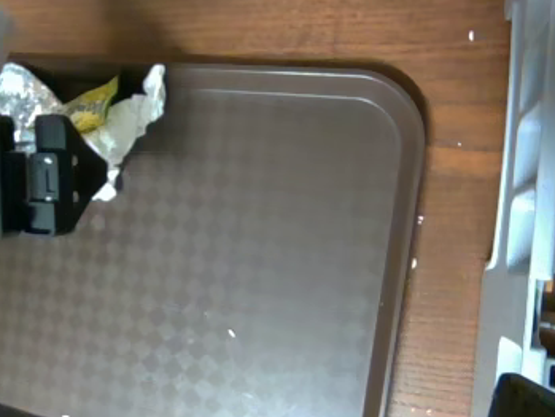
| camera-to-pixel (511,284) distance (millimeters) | 263 |
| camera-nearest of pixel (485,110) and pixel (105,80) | pixel (485,110) |
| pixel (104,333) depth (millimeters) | 386 |
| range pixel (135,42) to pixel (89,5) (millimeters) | 57 |
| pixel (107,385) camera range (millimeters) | 382 |
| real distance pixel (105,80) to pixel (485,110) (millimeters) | 275 |
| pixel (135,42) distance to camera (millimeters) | 404 |
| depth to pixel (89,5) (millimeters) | 418 |
